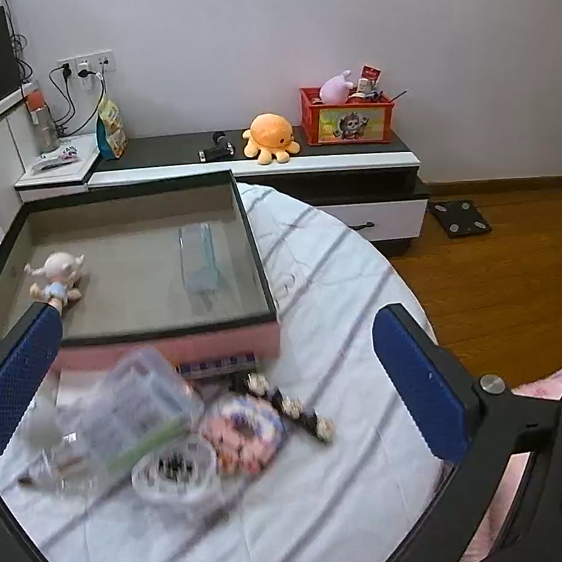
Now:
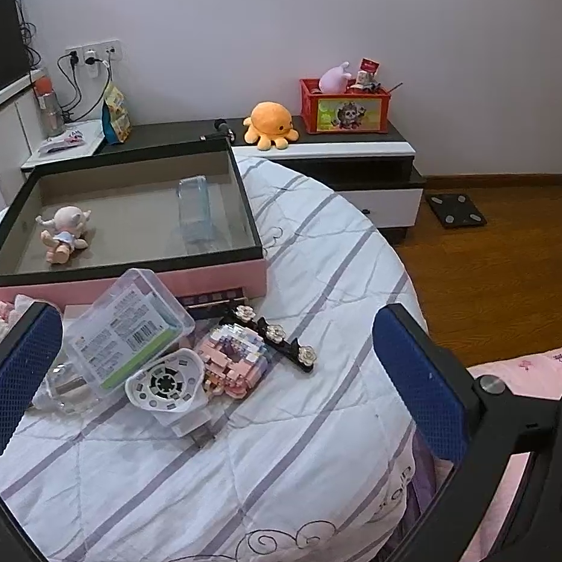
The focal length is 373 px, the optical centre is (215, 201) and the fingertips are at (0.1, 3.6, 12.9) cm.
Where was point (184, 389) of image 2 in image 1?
[195, 475]
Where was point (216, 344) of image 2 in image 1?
[227, 421]
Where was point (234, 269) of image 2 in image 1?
[245, 334]
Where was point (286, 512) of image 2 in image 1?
out of view
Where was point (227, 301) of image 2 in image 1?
[237, 367]
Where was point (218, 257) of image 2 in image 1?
[227, 324]
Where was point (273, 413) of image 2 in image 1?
[290, 489]
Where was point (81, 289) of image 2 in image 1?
[76, 356]
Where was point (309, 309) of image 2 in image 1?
[326, 371]
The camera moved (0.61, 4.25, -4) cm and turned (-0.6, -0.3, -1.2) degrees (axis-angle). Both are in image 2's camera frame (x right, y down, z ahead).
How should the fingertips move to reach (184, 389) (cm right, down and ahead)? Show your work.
Match in image 1: (195, 475)
Lens distortion: too large to triangulate
Depth by eye ≈ 22.6 cm
Right of the camera ≈ -2.0 cm
Down from the camera ≈ 12.6 cm
Offset = (right, down, depth) - fingertips = (-2.0, 12.6, 22.6) - (0.1, 3.6, 12.9) = (-2.1, 9.0, 9.7) cm
Between the fingers? no
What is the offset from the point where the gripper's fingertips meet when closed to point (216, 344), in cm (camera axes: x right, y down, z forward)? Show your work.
Match in image 1: (227, 421)
Lens distortion: too large to triangulate
Depth by eye ≈ 27.2 cm
Right of the camera ≈ 0.1 cm
Down from the camera ≈ 10.9 cm
Offset = (right, down, depth) - fingertips = (0.1, 10.9, 27.2) - (0.1, 3.6, 12.9) = (0.0, 7.3, 14.3) cm
Between the fingers? no
